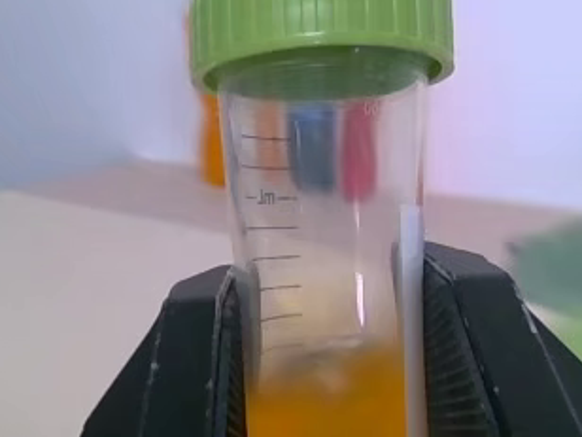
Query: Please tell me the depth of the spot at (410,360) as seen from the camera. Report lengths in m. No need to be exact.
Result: 0.09 metres
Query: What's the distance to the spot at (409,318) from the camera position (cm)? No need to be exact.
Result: 9 centimetres
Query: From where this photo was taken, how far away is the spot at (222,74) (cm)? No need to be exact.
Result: 9 centimetres
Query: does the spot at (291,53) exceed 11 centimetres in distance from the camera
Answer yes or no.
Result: No
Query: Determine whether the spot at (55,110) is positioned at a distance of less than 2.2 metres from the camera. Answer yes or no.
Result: Yes
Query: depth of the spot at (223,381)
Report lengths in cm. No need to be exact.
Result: 7 centimetres
